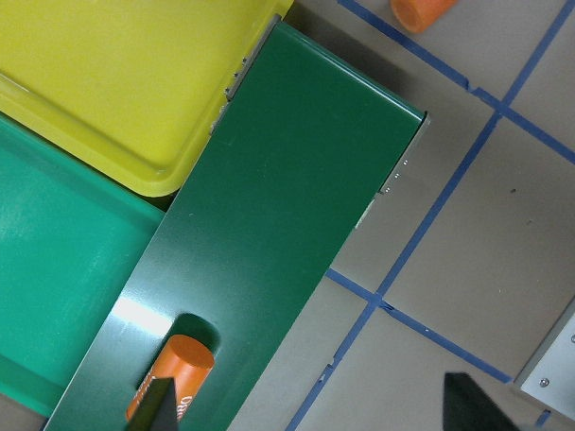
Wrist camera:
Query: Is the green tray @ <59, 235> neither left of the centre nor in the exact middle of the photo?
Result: No.
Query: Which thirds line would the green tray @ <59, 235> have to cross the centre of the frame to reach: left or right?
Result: Right.
